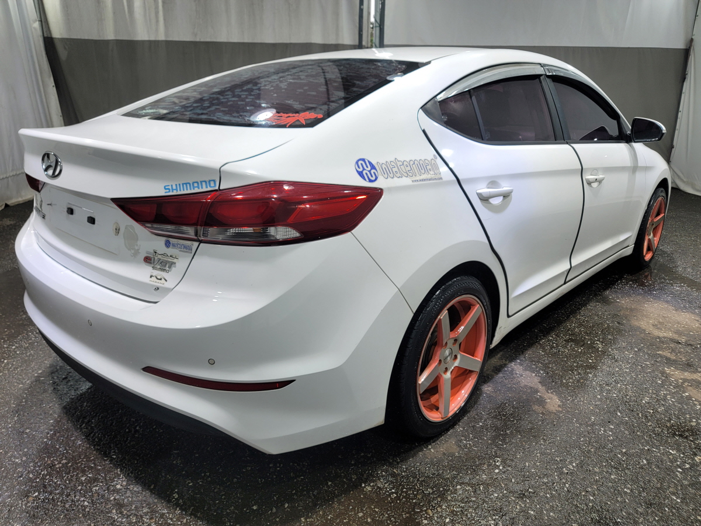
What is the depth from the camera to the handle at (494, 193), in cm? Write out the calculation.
Edges: (477, 196), (512, 188)
Real size parallel to the image plane ≈ 12.8 cm
Size in the image = √((512 − 477)² + (196 − 188)²) = 36 px
Focal length ≈ 510 px
Depth = focal length × real size ÷ size in the image = 510 × 12.8 ÷ 36 = 181.3 cm
